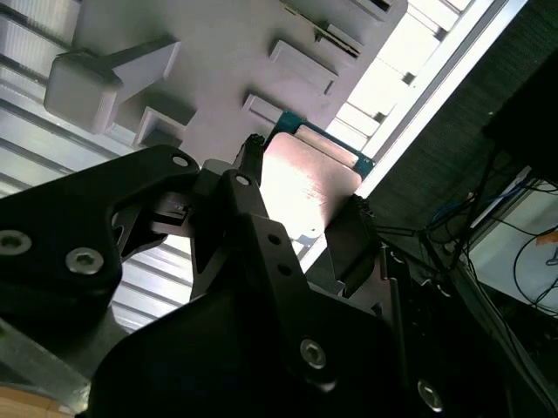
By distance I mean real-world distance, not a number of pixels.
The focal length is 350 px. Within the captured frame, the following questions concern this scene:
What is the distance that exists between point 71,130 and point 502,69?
121.0 cm

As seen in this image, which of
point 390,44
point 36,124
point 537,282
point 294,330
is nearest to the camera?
point 294,330

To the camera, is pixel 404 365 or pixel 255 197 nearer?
pixel 404 365

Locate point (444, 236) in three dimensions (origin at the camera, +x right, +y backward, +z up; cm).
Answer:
(63.0, -130.2, -11.0)

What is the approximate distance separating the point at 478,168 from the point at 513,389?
1.352 m

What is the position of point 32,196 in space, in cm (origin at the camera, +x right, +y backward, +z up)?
(-5.0, -7.0, 0.2)

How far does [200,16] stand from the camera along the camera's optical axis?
266 millimetres

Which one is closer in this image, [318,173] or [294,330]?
[294,330]

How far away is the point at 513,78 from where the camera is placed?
1.074 m

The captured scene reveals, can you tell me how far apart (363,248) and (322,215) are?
1.27 inches

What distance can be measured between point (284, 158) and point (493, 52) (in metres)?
1.196

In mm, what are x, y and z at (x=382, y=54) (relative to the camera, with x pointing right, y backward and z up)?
(87, -284, 127)

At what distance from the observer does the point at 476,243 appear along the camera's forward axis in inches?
49.44

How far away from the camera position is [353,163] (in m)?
0.141

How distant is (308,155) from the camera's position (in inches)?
5.40

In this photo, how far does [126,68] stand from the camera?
191 millimetres

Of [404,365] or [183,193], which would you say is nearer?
[404,365]

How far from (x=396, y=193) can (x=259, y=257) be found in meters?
1.309

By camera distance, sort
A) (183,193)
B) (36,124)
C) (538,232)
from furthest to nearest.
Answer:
1. (538,232)
2. (36,124)
3. (183,193)

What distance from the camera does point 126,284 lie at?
0.423 metres

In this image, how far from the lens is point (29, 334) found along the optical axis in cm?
5.7

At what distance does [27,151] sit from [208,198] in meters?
0.323

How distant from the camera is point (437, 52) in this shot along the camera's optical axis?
0.283 m
